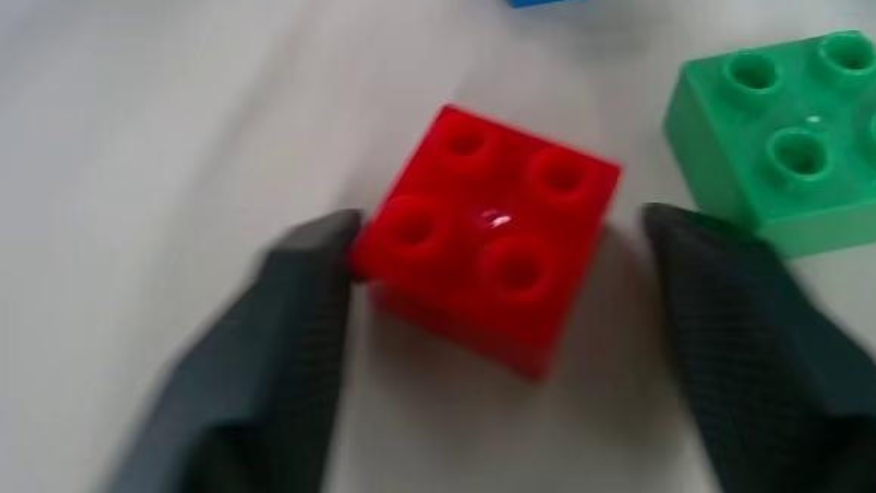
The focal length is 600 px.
Would moving the green block at <798, 141> a bit to the left, as the camera sees it, bring it sideways closer to the red block at <478, 244>?
(A) no (B) yes
(B)
Suppose something hits the red block at <478, 244> on the side next to the green block at <798, 141>. Does the red block at <478, 244> move right or left in the image?
(A) left (B) right
(A)
If this picture were rotated 90 degrees counterclockwise, which of the red block at <478, 244> or the green block at <798, 141> would be further left?
(A) the red block (B) the green block
(B)
